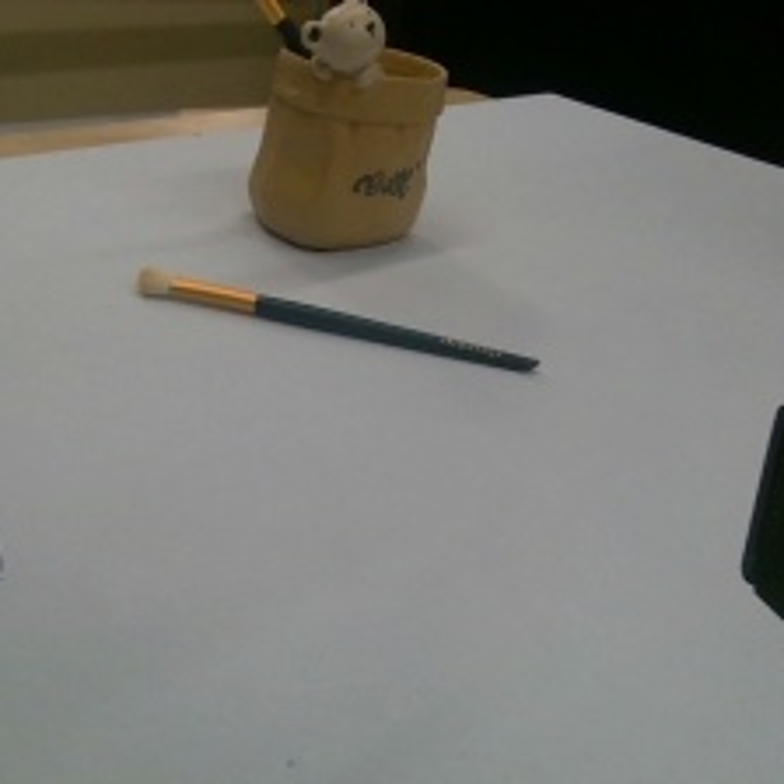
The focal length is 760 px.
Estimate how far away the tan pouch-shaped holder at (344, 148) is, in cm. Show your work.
Physical size ~ 7.5 cm
Edges: (264, 130), (424, 165)
Apparent size = sqrt((424 - 264)**2 + (165 - 130)**2) = 164 px
Depth = focal length * physical size / apparent size = 760 * 7.5 / 164 = 34.8 cm
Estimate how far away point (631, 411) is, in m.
0.28
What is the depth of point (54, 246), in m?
0.33
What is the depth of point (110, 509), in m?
0.20
